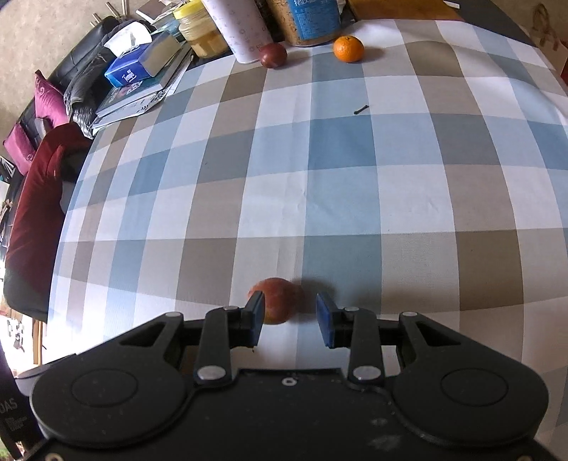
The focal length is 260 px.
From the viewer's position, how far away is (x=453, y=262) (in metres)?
0.182

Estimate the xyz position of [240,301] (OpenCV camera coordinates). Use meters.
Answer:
(-0.044, 0.061, 0.226)

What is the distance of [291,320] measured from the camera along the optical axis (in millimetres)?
207

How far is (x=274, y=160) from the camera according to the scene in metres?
0.263

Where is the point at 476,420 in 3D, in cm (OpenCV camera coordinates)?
(3.8, 3.8, 3.3)

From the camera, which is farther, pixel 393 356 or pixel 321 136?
pixel 321 136

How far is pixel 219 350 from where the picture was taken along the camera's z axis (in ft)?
0.218

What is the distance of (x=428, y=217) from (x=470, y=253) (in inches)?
1.87

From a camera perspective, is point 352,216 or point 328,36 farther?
point 328,36

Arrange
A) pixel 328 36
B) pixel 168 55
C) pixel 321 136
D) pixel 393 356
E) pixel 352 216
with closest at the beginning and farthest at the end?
pixel 393 356 < pixel 352 216 < pixel 321 136 < pixel 328 36 < pixel 168 55

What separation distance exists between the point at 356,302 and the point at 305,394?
0.510ft

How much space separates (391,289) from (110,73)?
650 mm

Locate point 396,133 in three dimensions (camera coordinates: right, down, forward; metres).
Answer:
(0.104, -0.097, 0.232)

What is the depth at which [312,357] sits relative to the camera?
0.193 meters

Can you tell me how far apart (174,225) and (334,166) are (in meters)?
0.183

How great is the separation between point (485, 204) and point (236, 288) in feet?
0.776

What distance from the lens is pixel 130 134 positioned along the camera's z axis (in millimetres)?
385

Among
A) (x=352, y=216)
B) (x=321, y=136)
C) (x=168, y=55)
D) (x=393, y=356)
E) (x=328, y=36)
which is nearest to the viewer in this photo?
(x=393, y=356)

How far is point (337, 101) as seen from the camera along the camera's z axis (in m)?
0.266

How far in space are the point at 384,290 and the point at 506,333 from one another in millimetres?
116

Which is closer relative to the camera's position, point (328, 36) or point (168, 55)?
point (328, 36)

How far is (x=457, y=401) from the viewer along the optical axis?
4.0 cm

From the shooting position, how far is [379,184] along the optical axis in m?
0.222
